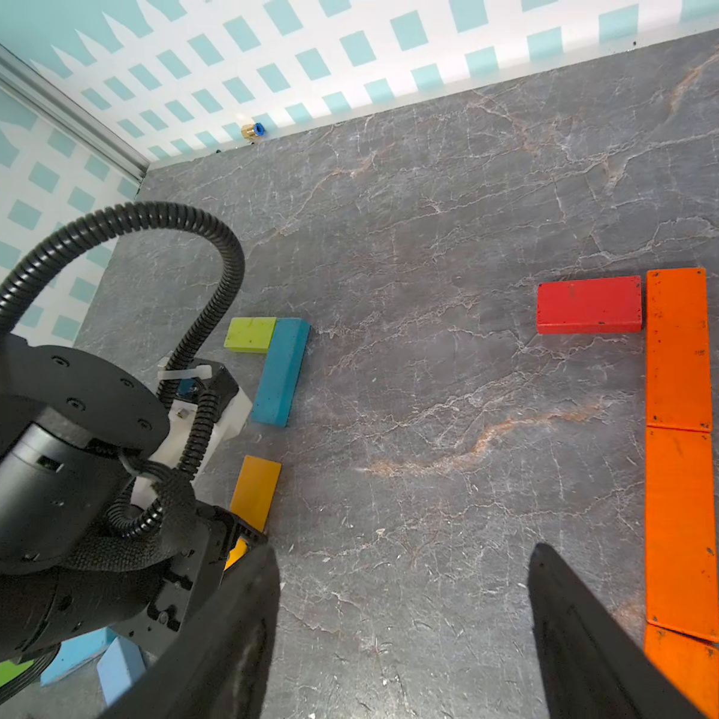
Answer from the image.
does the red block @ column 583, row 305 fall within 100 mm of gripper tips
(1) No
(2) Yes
(1)

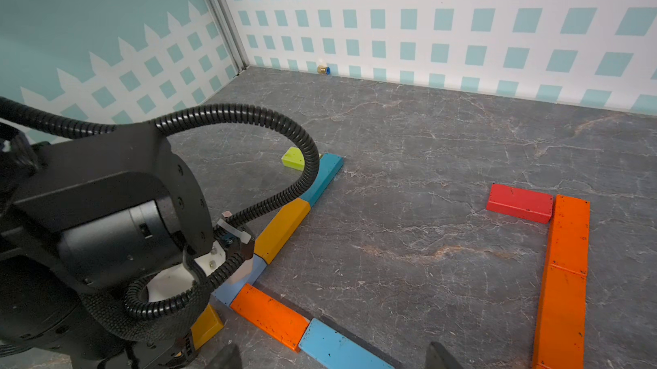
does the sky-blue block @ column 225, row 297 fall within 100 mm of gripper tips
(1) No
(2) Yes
(1)

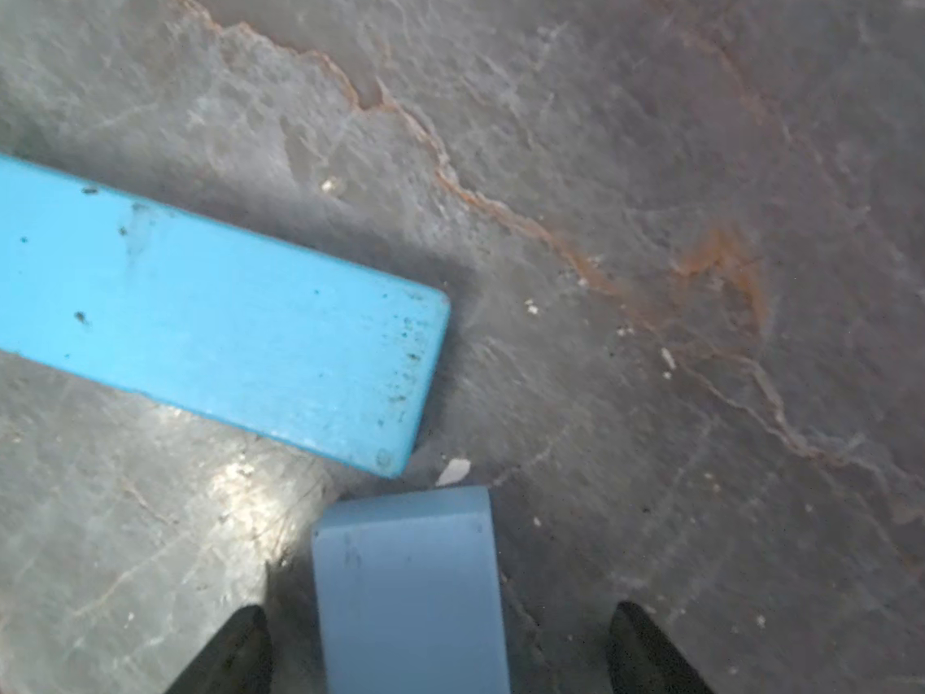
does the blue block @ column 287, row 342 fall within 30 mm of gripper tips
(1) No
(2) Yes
(1)

